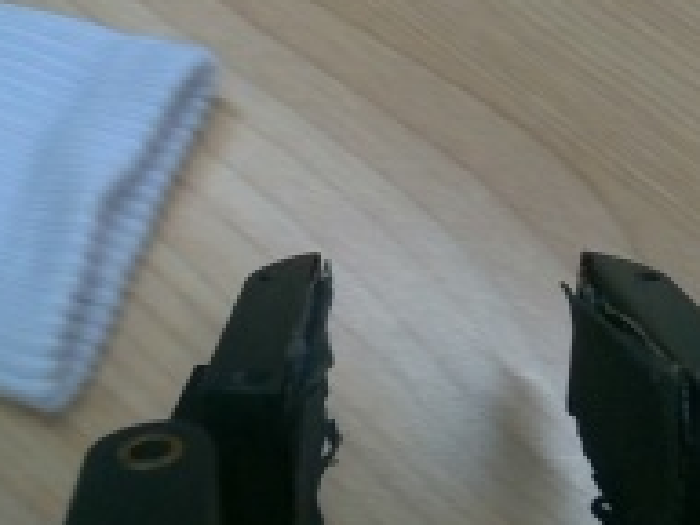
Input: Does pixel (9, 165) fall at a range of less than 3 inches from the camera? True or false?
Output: False
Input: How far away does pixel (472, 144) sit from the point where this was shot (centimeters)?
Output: 15.1 centimeters
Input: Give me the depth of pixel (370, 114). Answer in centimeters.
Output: 15.4 centimeters
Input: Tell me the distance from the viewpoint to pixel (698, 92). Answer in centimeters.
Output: 15.2 centimeters
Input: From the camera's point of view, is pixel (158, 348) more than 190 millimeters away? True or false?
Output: False
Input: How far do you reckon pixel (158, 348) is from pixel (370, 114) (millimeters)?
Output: 59 millimeters
